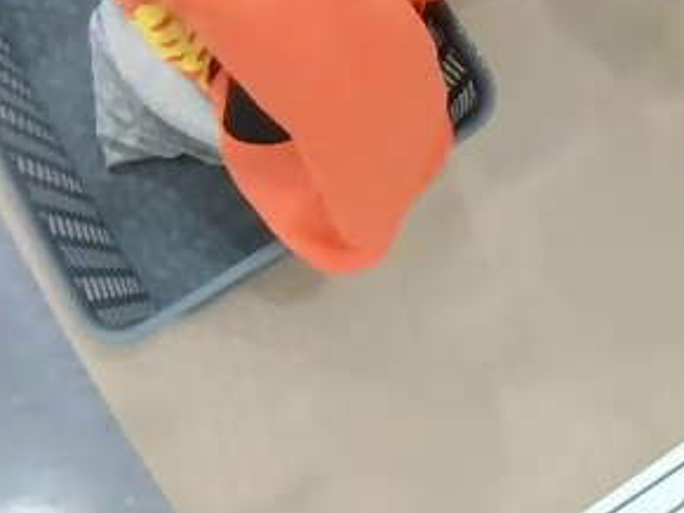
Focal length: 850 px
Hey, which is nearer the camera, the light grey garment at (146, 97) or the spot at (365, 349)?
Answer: Looks like the light grey garment at (146, 97).
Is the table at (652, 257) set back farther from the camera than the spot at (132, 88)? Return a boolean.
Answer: true
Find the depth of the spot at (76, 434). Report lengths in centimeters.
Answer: About 136.5 cm from the camera.
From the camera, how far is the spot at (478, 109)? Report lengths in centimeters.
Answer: Close to 38.9 cm.
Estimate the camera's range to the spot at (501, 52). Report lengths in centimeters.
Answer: That's 51.5 cm.
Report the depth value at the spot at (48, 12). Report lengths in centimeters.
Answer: 51.6 cm from the camera.
